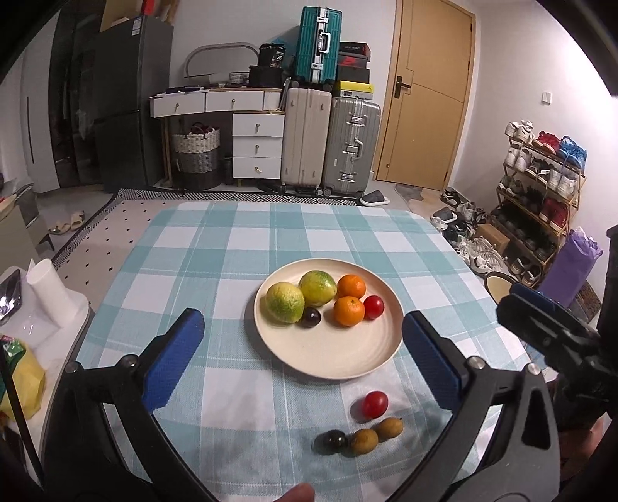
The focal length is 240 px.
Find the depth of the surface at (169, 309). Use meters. 0.284
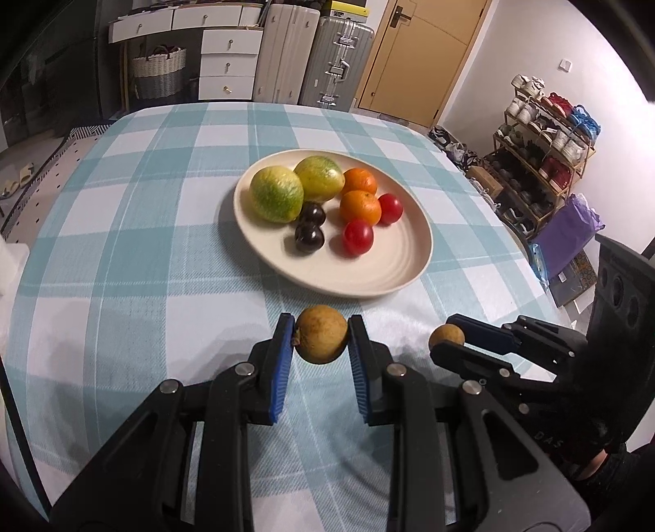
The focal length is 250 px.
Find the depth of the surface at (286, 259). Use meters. 0.208
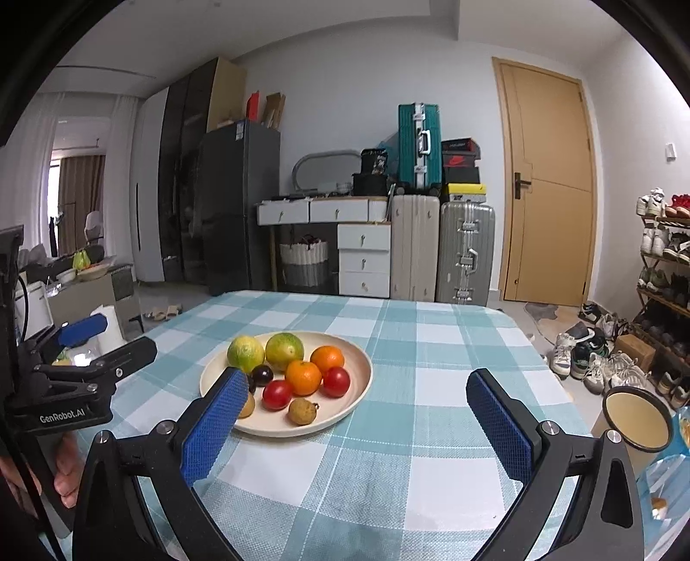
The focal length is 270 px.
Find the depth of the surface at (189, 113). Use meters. 1.661
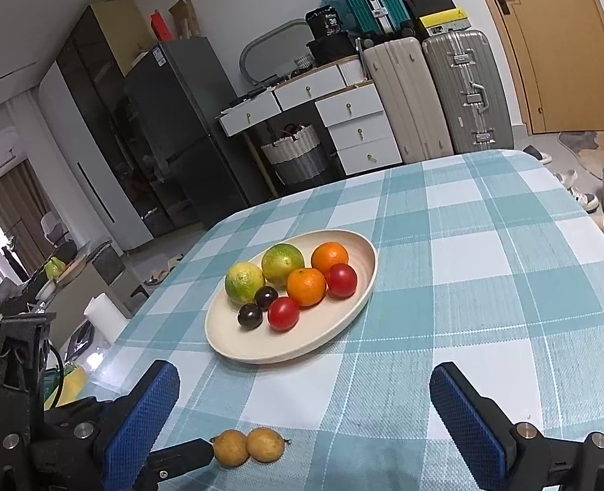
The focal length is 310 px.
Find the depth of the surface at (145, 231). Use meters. 2.696
